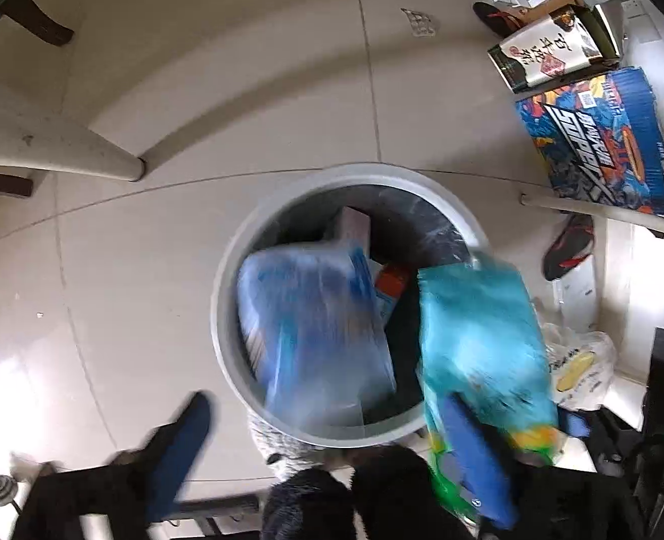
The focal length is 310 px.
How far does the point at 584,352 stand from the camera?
514 millimetres

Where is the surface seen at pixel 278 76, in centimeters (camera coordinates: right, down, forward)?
(-8.6, -33.2, 44.3)

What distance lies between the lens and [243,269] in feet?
0.734

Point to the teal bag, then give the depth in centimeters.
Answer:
[479, 338], 17.3 centimeters

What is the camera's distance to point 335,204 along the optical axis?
11.44 inches

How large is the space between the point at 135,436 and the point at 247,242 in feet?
1.835

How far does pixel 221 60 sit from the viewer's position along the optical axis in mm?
420

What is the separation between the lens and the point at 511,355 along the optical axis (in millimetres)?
166

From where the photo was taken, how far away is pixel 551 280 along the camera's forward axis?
59.1cm

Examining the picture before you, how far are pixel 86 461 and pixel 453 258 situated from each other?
864 millimetres

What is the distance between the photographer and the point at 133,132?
410 mm

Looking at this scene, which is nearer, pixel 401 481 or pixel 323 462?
pixel 401 481

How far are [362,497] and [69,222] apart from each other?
72.4 centimetres

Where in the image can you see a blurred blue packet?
(313, 328)

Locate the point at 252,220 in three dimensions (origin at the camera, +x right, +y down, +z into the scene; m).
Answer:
(-0.056, -0.036, 0.214)

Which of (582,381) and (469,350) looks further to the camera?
(582,381)

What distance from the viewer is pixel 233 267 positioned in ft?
0.717

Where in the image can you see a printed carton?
[596,141]

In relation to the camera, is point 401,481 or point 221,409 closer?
point 401,481

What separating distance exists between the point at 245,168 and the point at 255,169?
1.6 centimetres
